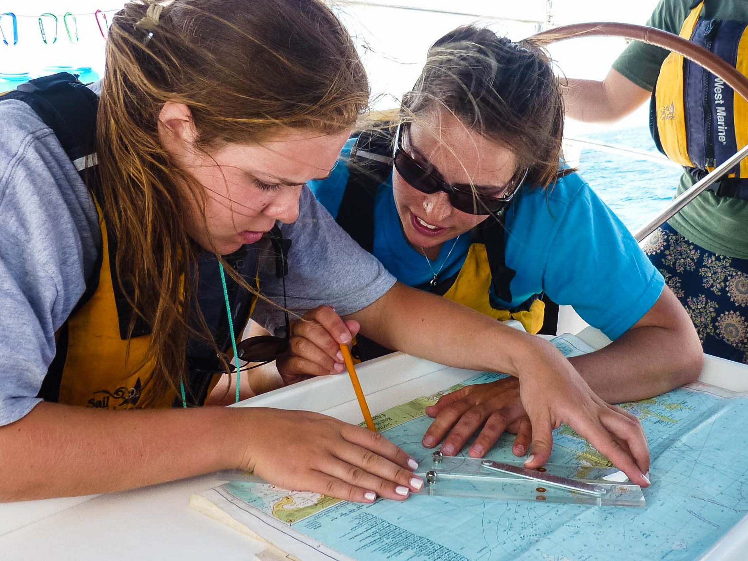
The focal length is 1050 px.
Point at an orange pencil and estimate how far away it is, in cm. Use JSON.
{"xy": [358, 388], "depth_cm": 144.4}
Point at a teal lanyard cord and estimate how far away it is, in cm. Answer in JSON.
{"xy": [231, 342], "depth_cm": 159.0}
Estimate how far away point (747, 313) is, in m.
2.34
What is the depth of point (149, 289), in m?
1.36
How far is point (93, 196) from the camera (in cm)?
128.0
